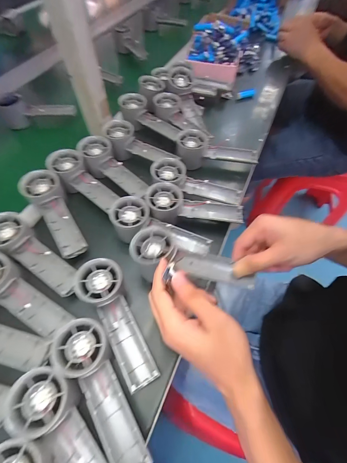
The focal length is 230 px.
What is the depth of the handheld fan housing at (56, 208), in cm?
37.9
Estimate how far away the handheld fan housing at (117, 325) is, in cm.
29.8
